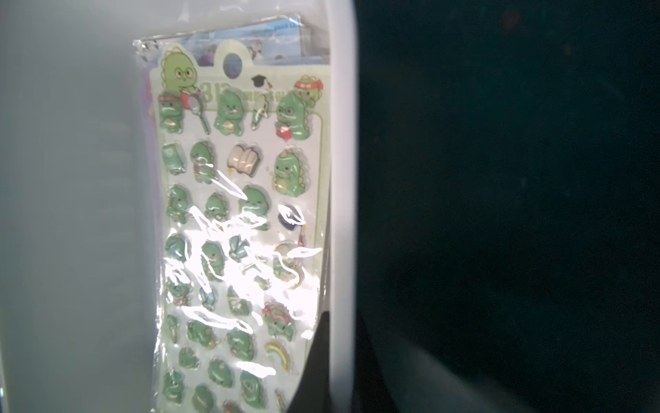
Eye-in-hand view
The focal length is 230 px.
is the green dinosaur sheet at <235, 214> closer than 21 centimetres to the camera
Yes.

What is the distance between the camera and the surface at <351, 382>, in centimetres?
Approximately 6.1 centimetres.

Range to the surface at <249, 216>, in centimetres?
Approximately 11.4 centimetres.

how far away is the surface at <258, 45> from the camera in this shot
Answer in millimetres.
Approximately 101 millimetres.

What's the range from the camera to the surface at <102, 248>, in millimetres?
Approximately 133 millimetres.

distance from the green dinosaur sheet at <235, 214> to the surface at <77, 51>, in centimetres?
Approximately 10.3 centimetres.

